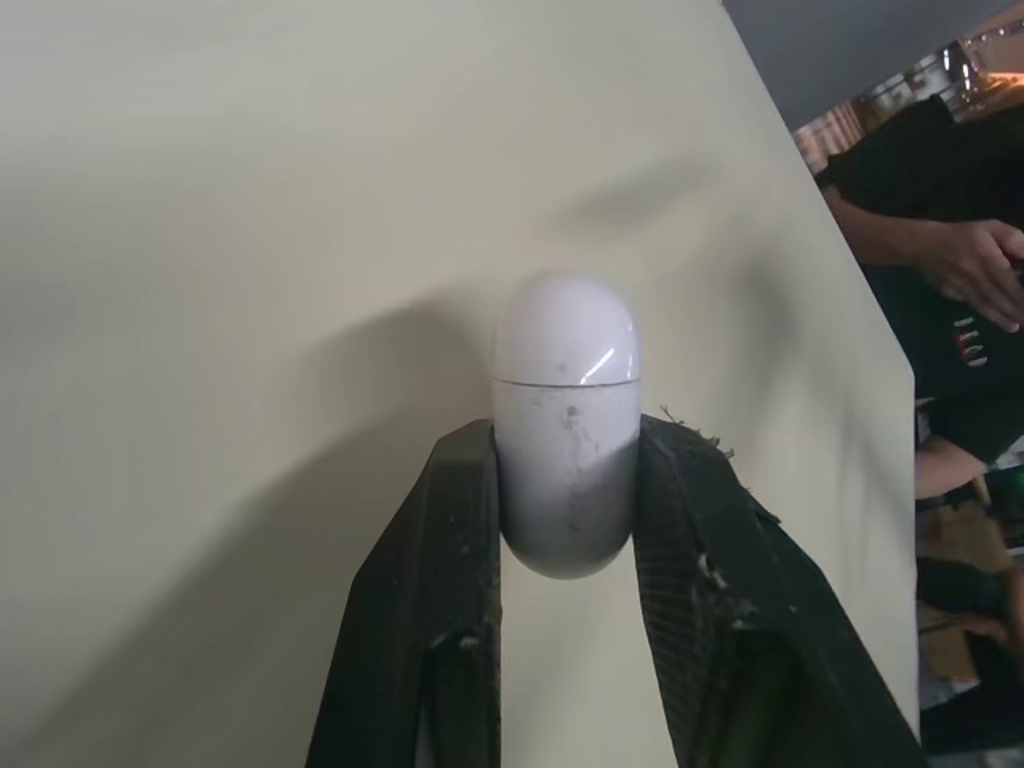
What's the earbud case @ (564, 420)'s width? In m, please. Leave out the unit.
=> 0.019
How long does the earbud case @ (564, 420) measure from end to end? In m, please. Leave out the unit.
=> 0.041
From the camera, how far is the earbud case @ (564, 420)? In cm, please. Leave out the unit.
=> 7.9
